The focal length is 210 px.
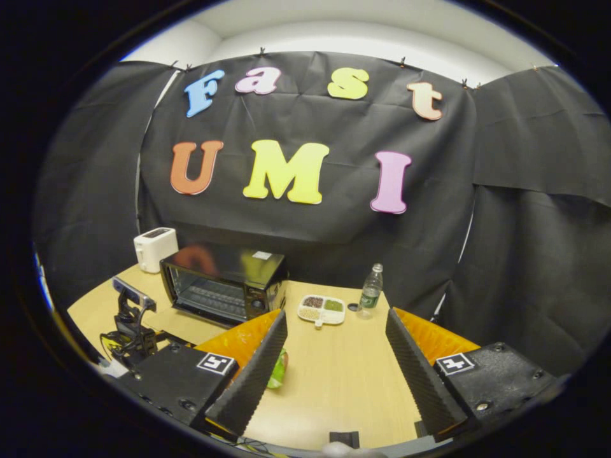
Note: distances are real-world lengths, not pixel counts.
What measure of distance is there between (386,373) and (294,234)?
2.249 feet

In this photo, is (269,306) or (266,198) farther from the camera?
(266,198)

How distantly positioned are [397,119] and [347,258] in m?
0.738

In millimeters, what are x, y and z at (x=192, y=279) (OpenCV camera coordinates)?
(-399, 192, 613)

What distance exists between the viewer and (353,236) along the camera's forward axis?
33.00 inches

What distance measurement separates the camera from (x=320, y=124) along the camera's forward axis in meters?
0.770

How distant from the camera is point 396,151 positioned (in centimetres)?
74.1

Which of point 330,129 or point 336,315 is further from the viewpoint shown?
point 330,129

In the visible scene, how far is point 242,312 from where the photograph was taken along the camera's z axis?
0.554 meters

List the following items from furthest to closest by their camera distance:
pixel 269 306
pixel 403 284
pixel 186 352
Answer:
pixel 403 284, pixel 269 306, pixel 186 352

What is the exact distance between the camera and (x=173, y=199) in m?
0.894

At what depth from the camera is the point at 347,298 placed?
0.713m

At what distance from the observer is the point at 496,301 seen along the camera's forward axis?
18.81 inches

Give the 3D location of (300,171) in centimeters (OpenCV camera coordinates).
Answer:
(-2.7, -27.0, 82.3)

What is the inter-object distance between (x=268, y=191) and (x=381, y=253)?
1.881 feet

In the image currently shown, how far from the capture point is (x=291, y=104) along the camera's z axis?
2.492 feet

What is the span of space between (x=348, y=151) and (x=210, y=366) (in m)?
0.862

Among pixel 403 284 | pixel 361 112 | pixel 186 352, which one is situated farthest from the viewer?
pixel 403 284

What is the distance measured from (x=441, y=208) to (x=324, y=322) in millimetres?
716

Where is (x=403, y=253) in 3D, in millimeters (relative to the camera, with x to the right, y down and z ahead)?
(429, 123, 822)

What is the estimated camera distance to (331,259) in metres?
0.872

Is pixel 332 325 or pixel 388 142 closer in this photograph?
pixel 332 325

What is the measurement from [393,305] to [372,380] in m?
0.609
